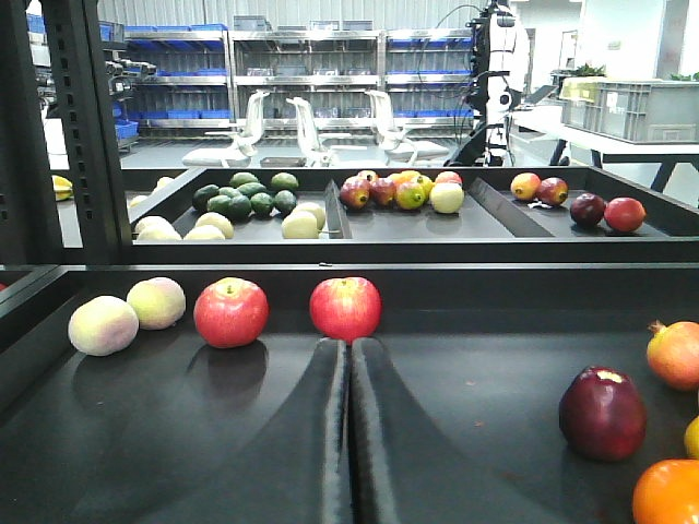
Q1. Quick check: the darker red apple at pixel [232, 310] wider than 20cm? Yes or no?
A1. no

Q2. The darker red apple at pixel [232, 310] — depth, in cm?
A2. 69.9cm

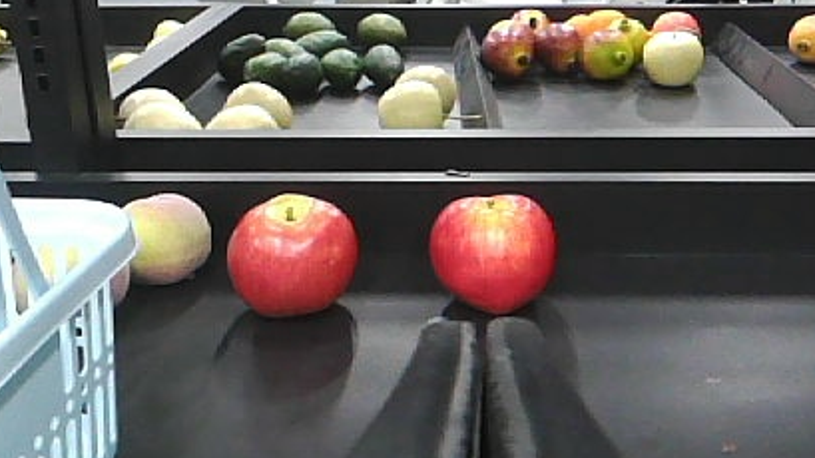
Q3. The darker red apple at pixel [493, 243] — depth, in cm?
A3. 74.0cm

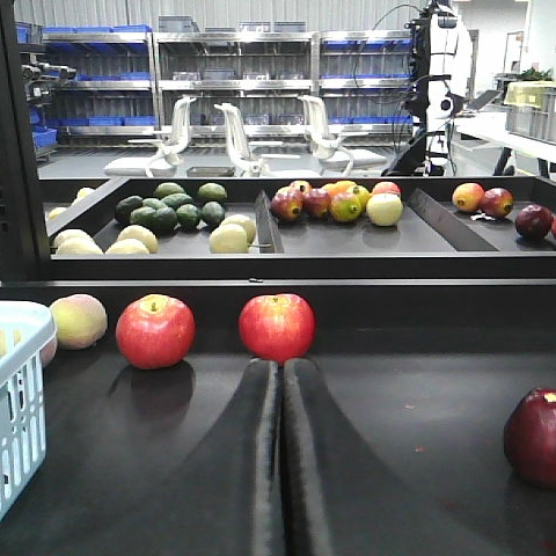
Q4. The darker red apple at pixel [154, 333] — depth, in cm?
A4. 69.9cm

